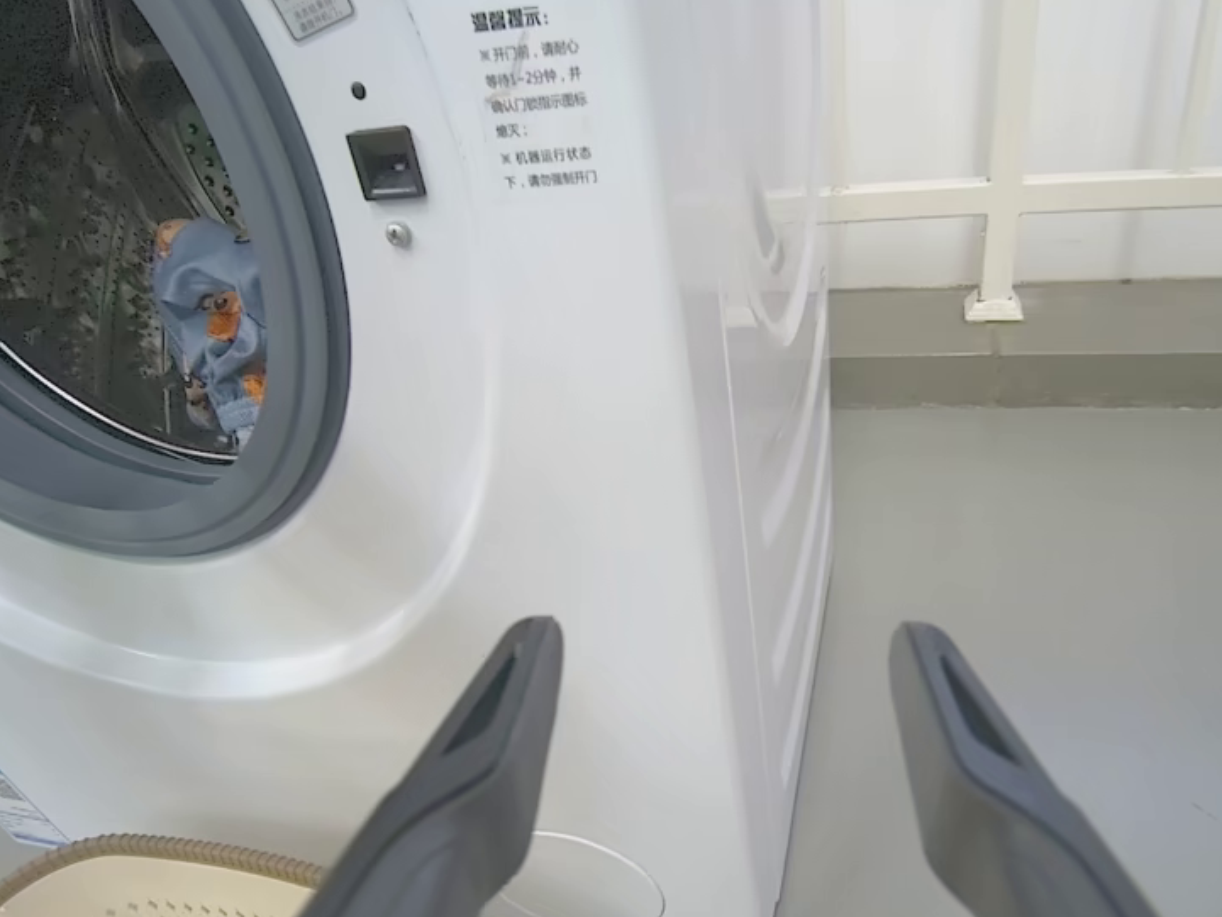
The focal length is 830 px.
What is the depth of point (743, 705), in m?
0.360
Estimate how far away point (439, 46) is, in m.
0.219
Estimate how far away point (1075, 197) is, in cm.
92.1
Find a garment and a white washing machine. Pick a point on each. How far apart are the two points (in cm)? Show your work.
Garment: at (207, 290), depth ≈ 44.8 cm
White washing machine: at (163, 607), depth ≈ 41.8 cm
Gap across the image ≈ 17.0 cm
Depth gap = 44.8 − 41.8 = 3.0 cm
Distance = √(gap across the image² + depth gap²) = √(17.0² + 3.0²) = 17.3 cm
